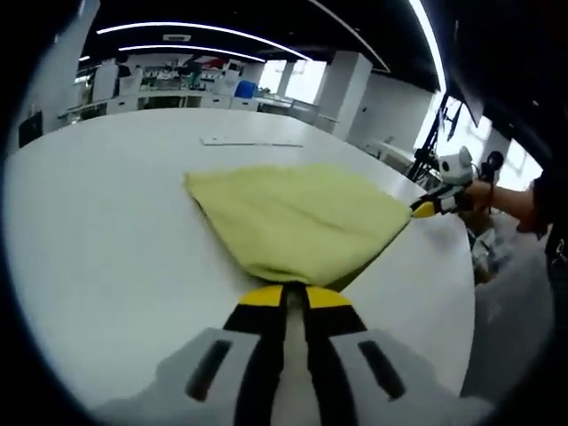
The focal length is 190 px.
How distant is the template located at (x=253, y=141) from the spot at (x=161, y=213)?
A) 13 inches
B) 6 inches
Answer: A
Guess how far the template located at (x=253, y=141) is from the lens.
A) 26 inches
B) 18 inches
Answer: B
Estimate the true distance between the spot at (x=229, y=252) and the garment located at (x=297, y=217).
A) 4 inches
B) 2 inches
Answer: A
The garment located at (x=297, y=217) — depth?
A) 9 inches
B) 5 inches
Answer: A
